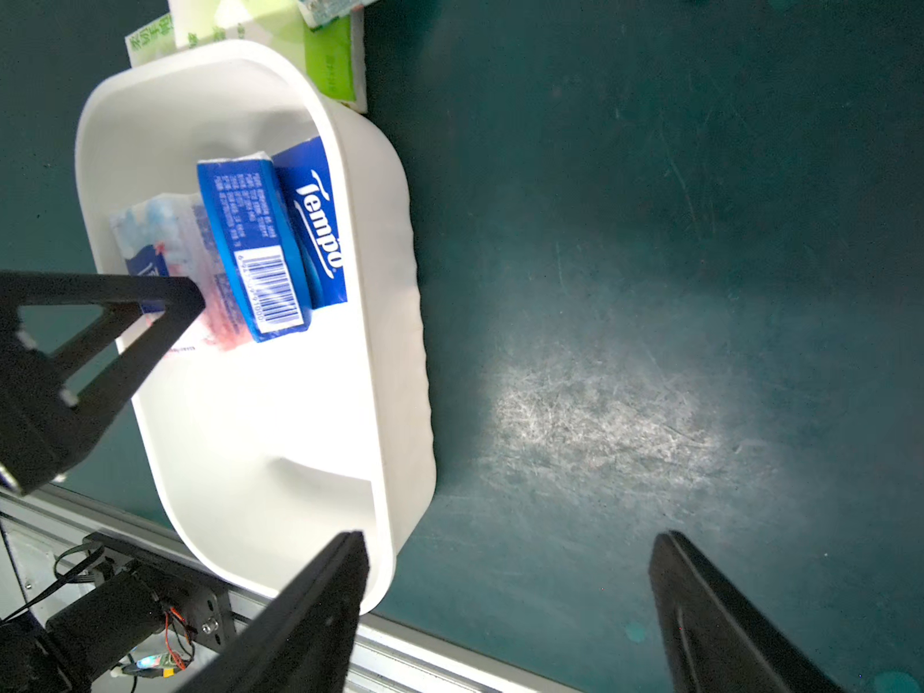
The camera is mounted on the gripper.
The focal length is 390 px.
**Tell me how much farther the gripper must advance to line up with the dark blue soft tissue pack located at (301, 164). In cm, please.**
13.4 centimetres

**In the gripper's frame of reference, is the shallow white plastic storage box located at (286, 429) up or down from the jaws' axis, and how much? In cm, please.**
Down: 8.9 centimetres

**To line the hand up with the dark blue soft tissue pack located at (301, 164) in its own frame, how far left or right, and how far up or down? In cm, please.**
Left: 9.8 centimetres, then up: 7.5 centimetres

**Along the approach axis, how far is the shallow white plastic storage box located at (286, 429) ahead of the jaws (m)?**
0.158 metres

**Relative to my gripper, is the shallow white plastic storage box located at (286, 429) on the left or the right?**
Left

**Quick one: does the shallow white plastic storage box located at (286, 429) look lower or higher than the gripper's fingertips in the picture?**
Higher

